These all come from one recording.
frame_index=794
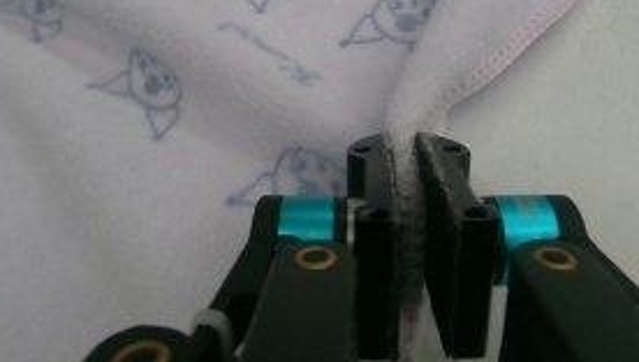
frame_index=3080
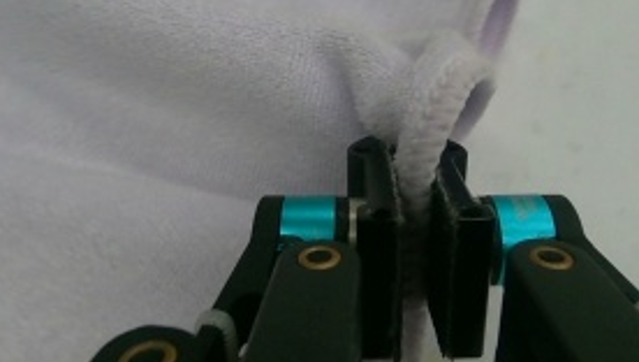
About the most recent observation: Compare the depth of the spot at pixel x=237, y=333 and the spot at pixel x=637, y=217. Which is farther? The spot at pixel x=637, y=217.
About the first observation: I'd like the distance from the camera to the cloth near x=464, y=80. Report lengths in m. 0.106 m.
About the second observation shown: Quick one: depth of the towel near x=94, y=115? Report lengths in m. 0.127 m.
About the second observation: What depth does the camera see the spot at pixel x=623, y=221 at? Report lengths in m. 0.128 m.
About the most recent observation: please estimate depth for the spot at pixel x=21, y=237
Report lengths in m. 0.107 m.
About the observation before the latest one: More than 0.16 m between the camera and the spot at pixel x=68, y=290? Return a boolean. False
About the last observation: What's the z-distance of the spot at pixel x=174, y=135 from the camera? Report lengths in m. 0.125 m.
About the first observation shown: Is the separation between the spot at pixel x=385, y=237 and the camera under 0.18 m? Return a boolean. True
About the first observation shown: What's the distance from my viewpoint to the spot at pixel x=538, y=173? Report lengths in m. 0.112 m.
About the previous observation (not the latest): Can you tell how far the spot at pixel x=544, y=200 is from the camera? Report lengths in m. 0.076 m.
